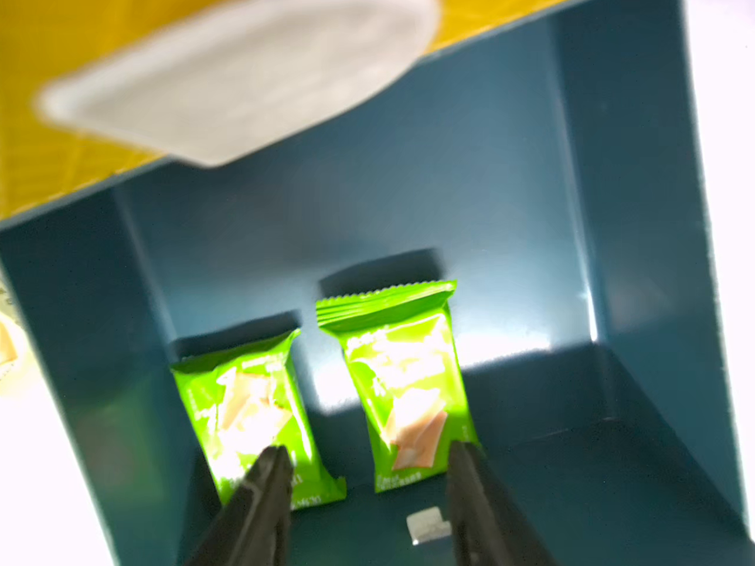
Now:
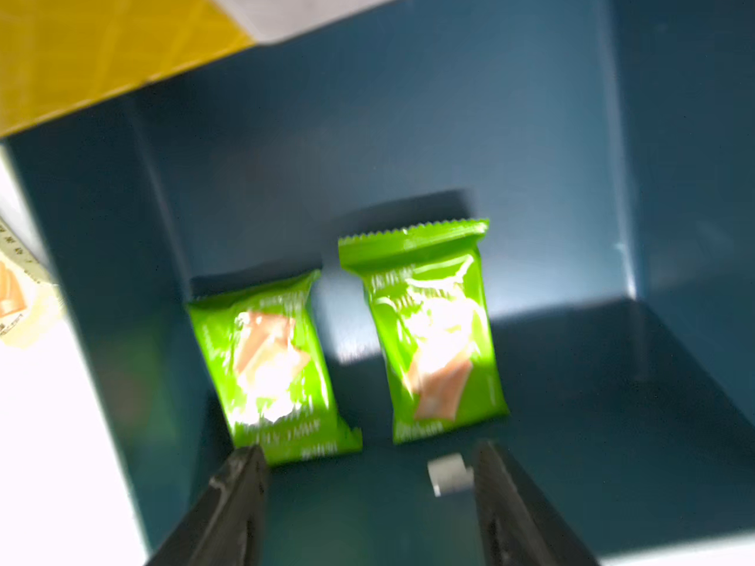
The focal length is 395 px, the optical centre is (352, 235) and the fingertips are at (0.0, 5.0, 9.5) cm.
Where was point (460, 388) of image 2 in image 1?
[436, 437]
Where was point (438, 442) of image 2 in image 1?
[417, 490]
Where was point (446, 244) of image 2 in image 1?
[418, 303]
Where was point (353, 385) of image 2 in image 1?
[334, 439]
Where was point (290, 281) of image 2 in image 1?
[271, 342]
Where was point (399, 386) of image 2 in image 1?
[378, 439]
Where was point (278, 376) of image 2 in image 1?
[261, 433]
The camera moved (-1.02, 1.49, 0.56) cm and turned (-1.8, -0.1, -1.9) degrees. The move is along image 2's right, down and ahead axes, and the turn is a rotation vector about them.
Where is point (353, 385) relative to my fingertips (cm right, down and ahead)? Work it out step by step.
Match in image 1: (334, 439)
Lens distortion: small, but non-square pixels can throw off triangulation
Depth ≈ 18.7 cm
Right of the camera ≈ 0.0 cm
Down from the camera ≈ 6.7 cm
From the fingertips = (right, down, depth) - fingertips = (0.0, 6.7, 18.7) - (0.0, 5.0, 9.5) = (0.0, 1.7, 9.2) cm
Between the fingers? no
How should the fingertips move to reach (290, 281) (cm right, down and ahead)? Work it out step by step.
Match in image 1: (271, 342)
Lens distortion: small, but non-square pixels can throw off triangulation
Depth ≈ 17.0 cm
Right of the camera ≈ -2.7 cm
Down from the camera ≈ 1.8 cm
From the fingertips = (right, down, depth) - fingertips = (-2.7, 1.8, 17.0) - (0.0, 5.0, 9.5) = (-2.7, -3.2, 7.5) cm
Between the fingers? no
